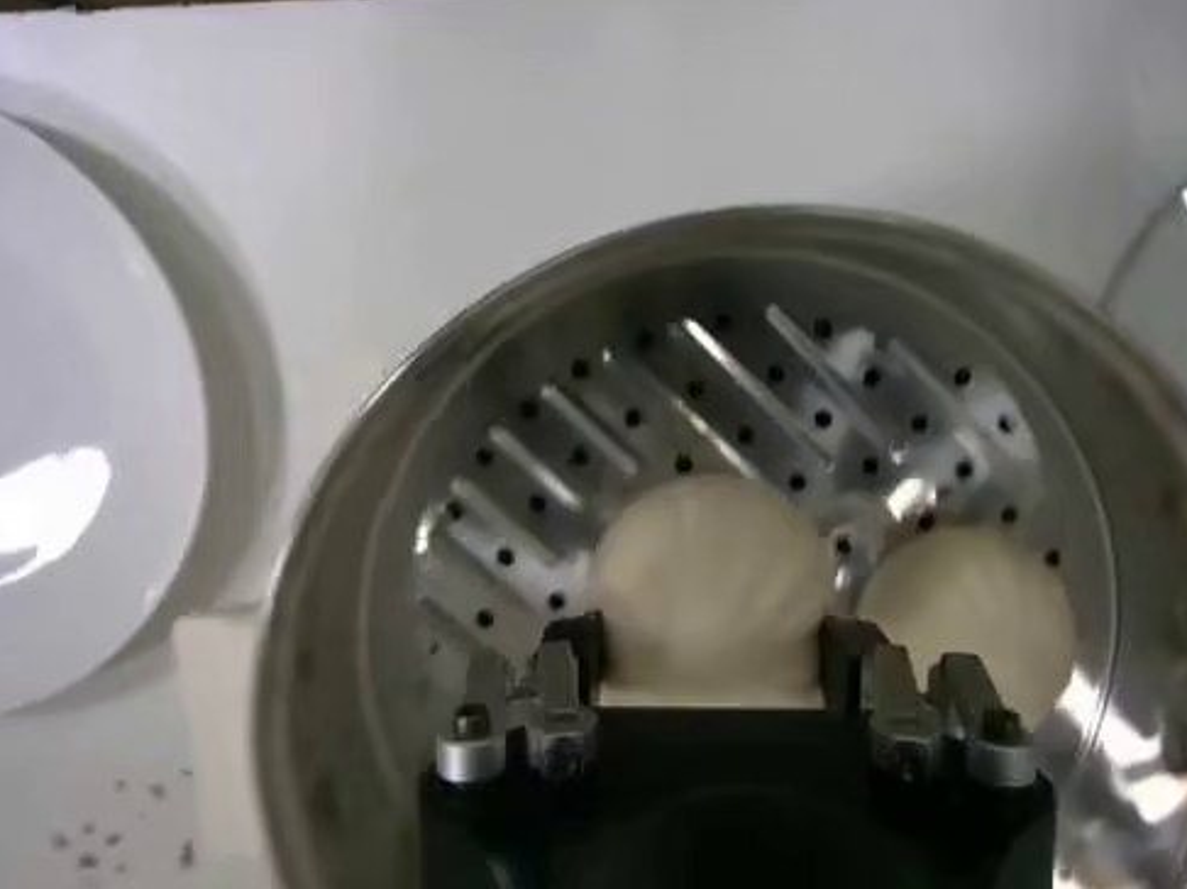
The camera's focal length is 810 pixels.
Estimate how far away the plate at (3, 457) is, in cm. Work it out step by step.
Real span ≈ 28.0 cm
Opposite edges: (43, 142), (43, 697)
Apparent span = 697 − 142 = 555 px
Depth = focal length × real span ÷ apparent span = 810 × 28.0 ÷ 555 = 40.9 cm
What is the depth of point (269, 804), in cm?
23.1
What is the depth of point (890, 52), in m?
0.43
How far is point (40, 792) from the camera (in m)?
0.45
